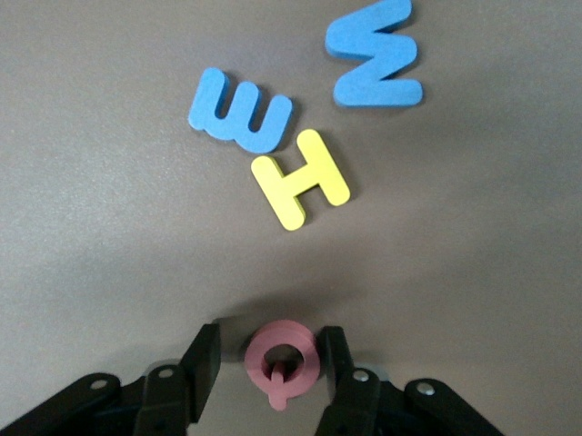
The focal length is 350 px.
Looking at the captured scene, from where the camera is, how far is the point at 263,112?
0.14 metres

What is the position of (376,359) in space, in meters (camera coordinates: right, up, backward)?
(0.036, -0.060, -0.153)

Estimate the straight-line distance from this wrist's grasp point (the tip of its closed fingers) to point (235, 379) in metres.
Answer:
0.02

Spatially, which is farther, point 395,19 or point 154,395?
point 395,19

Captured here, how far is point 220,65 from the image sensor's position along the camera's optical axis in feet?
0.45

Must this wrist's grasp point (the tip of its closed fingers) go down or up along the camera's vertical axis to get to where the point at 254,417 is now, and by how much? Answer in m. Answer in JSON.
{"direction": "down", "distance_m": 0.028}

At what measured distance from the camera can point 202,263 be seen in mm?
151

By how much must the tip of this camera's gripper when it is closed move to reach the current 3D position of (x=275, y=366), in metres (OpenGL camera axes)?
(0.002, -0.001, 0.011)

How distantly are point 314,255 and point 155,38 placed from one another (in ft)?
0.35

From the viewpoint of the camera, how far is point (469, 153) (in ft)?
0.45

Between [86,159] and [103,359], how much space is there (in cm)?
9.1

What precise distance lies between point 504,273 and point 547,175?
0.138ft

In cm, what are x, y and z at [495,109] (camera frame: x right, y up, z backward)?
(7.7, 4.3, -13.3)

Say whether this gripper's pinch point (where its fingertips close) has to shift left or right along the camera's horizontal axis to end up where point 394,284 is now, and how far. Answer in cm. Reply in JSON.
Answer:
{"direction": "right", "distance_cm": 5.2}

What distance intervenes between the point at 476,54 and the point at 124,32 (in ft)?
0.45

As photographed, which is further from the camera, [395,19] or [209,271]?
[209,271]

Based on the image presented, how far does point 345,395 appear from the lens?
0.10 metres

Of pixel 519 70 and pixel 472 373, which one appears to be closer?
pixel 519 70

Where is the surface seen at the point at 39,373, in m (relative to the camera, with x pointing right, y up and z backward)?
(-0.120, -0.072, -0.165)

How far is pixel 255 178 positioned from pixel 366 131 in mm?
48

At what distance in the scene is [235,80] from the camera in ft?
0.45

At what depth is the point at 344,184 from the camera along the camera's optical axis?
0.439 ft

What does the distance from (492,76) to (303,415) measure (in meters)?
0.16

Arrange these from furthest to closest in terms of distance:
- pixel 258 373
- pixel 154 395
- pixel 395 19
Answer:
pixel 258 373
pixel 395 19
pixel 154 395

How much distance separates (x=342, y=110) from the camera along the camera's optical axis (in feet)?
0.45

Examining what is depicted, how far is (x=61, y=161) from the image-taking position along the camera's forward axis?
0.15 meters

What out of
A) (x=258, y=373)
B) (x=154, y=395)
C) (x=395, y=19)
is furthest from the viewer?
(x=258, y=373)
